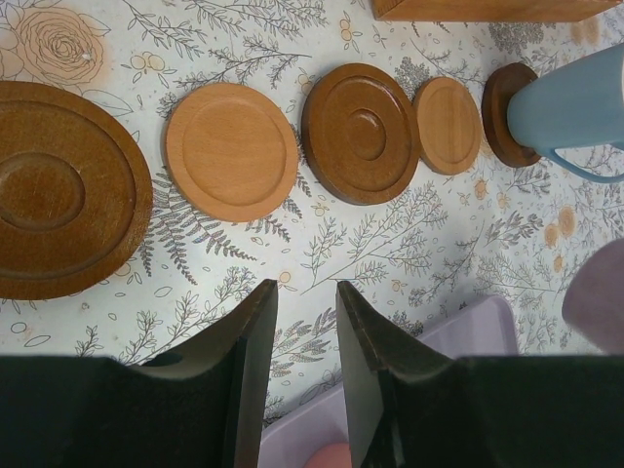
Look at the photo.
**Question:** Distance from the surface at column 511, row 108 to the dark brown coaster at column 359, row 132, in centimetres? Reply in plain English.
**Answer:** The straight-line distance between the dark brown coaster at column 359, row 132 and the surface at column 511, row 108 is 19.5 centimetres.

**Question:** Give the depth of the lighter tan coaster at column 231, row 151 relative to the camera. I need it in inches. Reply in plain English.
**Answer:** The range from the camera to the lighter tan coaster at column 231, row 151 is 9.6 inches.

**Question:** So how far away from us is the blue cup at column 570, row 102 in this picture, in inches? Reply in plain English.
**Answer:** Along the camera's viewing axis, the blue cup at column 570, row 102 is 13.0 inches out.

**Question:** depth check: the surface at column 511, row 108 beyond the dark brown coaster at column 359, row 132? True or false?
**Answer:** True

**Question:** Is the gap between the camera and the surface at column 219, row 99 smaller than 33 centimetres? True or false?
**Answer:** True

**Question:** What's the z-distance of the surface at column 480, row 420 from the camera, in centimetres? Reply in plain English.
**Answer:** The camera is separated from the surface at column 480, row 420 by 3.2 centimetres.

